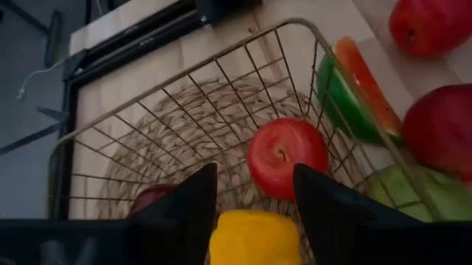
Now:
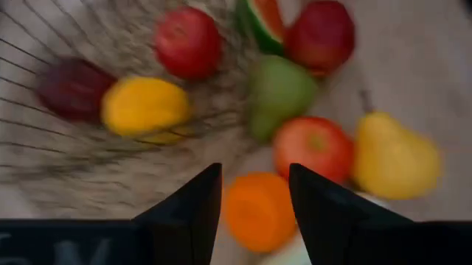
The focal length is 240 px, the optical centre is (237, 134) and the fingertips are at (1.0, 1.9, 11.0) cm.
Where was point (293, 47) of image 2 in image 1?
[426, 152]
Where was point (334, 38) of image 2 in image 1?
out of view
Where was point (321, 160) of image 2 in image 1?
out of view
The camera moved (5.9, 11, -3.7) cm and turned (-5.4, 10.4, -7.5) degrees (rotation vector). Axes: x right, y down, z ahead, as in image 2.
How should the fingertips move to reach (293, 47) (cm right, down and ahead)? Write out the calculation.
In image 1: (426, 152)
Lens distortion: small
Corrected for the turn = (426, 152) rotated by (5.4, -10.4, 7.5) degrees = (361, 148)
Shift in y = 148 − 47 = 101 px
Pixels from centre = 148 − 134 = 14 px
Depth = (focal length × move down − pixels from centre × move ahead) / shift = (240 × 11 − 14 × (-3.7)) / 101 = (2640 − (-51.8)) / 101 = 2691.8 / 101 = 26.7 cm
Right of the camera ≈ 6.3 cm
Down from the camera ≈ -9.8 cm
From the fingertips = (right, down, depth) − fingertips = (6.3, -9.8, 26.7) − (1.0, 1.9, 11.0) = (5.3, -11.7, 15.7) cm
Would the fingertips close on that exact spot? no
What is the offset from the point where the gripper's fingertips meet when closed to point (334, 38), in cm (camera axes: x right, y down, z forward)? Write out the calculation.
In image 1: out of view, so can't triangulate
Depth ≈ 25.5 cm
Right of the camera = (x − centre x) × depth / focal length = (334 − 237) × 25.5 / 240 = 10.3 cm
Down from the camera = (y − centre y) × depth / focal length = (38 − 134) × 25.5 / 240 = -10.2 cm
From the fingertips = (right, down, depth) − fingertips = (10.3, -10.2, 25.5) − (1.0, 1.9, 11.0) = (9.3, -12.1, 14.5) cm
Would the fingertips close on that exact spot? no
